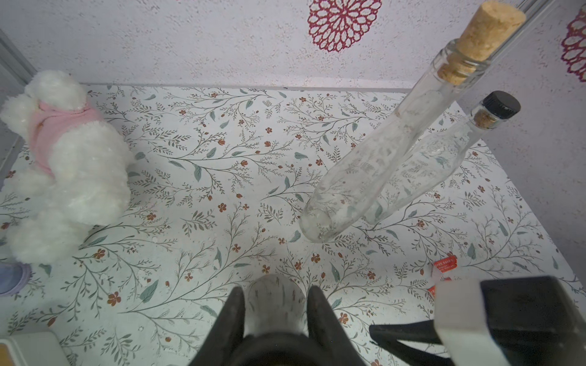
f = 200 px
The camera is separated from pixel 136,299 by 314 mm.
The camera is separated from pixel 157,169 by 416 mm.
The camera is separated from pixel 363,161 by 216 mm.
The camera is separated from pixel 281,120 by 512 mm.
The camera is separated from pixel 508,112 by 201 mm.
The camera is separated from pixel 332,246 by 385 mm.
